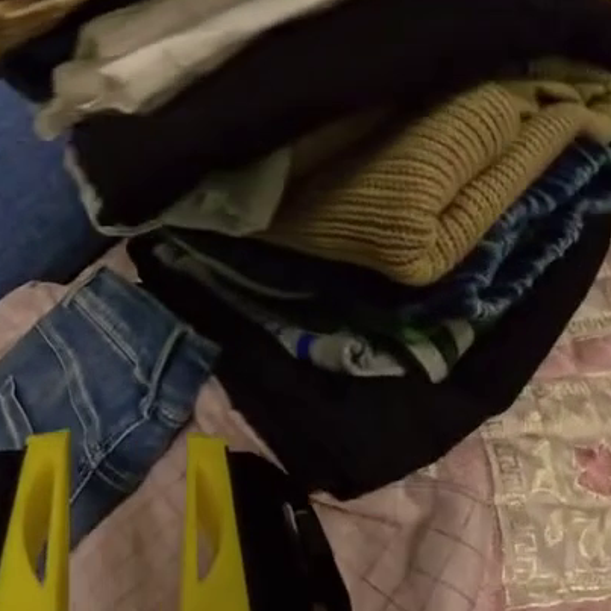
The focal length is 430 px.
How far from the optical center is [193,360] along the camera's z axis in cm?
34.1

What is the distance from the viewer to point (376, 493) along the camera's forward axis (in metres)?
0.232

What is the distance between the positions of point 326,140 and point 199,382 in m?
0.206

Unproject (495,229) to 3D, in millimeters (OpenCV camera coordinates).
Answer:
(101, -44, 228)

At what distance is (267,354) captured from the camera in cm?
29.4

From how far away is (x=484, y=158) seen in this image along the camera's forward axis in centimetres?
21.0

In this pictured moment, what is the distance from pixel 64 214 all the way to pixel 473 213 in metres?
0.600

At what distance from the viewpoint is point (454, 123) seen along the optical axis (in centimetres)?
20.2

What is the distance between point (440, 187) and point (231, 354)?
18.9 cm

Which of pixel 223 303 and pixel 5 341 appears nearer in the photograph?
pixel 223 303

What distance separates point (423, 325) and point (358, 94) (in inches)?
6.08

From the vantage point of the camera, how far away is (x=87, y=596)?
0.224 m

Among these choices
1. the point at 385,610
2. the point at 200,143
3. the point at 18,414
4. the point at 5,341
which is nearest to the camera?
the point at 200,143

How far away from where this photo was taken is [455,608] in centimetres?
17.3

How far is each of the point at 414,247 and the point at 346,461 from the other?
111 millimetres

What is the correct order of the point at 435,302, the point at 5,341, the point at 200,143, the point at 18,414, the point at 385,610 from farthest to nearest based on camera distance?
the point at 5,341
the point at 18,414
the point at 435,302
the point at 385,610
the point at 200,143

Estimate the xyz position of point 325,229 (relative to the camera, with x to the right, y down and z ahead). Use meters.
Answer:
(0.011, -0.038, 0.226)

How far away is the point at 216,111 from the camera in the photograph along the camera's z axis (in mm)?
156

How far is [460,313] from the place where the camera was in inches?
9.68

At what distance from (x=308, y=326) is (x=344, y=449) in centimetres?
13.2

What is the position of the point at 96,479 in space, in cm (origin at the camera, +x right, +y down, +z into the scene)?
(-16.6, 13.7, 29.5)

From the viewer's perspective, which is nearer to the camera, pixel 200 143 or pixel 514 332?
pixel 200 143

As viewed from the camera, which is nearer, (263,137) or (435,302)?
(263,137)
